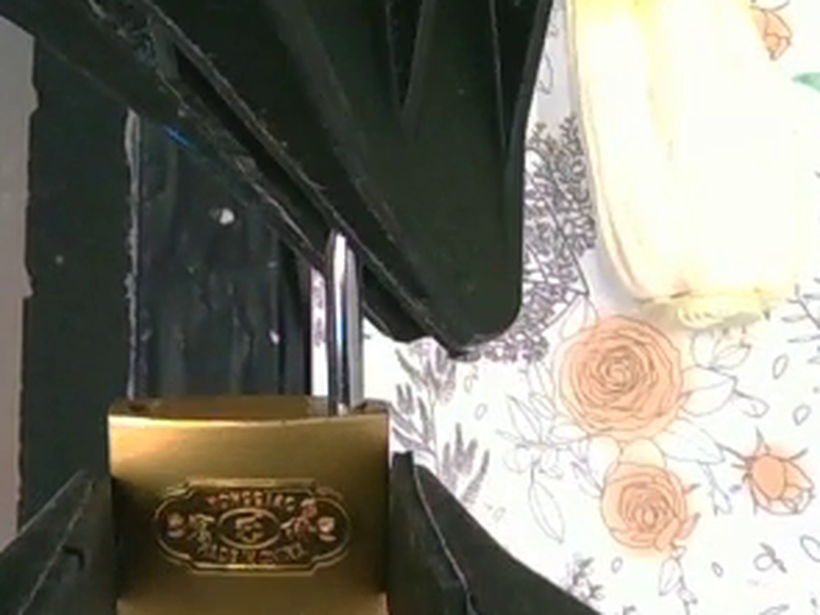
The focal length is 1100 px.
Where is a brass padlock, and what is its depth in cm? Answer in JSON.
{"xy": [251, 499], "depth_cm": 13.9}
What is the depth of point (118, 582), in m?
0.102
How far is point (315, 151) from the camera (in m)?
0.122
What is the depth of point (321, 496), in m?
0.139
